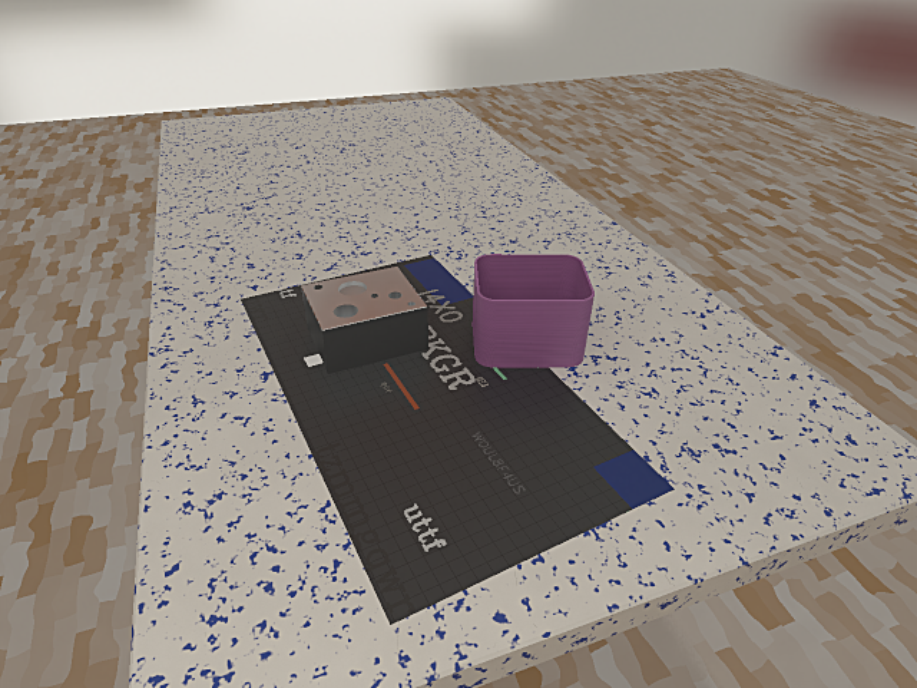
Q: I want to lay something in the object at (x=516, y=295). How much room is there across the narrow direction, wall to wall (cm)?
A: 7.6 centimetres
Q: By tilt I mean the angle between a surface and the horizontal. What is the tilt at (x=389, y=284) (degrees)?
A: 1°
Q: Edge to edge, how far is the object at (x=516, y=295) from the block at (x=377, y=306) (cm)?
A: 4.1 centimetres
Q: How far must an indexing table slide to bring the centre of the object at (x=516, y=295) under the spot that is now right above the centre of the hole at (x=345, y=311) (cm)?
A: 15.9 centimetres
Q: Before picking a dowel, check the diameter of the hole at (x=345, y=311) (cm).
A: 2.1 centimetres
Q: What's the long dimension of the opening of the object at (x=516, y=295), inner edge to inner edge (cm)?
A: 9.3 centimetres
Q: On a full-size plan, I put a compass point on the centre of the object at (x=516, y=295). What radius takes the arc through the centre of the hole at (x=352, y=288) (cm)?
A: 15.7 centimetres
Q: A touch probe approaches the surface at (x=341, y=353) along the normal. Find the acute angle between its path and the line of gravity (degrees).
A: 90°
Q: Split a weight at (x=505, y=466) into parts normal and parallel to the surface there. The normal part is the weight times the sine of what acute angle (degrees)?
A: 90°
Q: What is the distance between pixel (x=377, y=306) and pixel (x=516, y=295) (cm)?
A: 13.6 centimetres
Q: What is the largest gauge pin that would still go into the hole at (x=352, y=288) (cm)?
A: 2.5 centimetres
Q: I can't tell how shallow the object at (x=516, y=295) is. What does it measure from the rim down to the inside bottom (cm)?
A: 6.5 centimetres
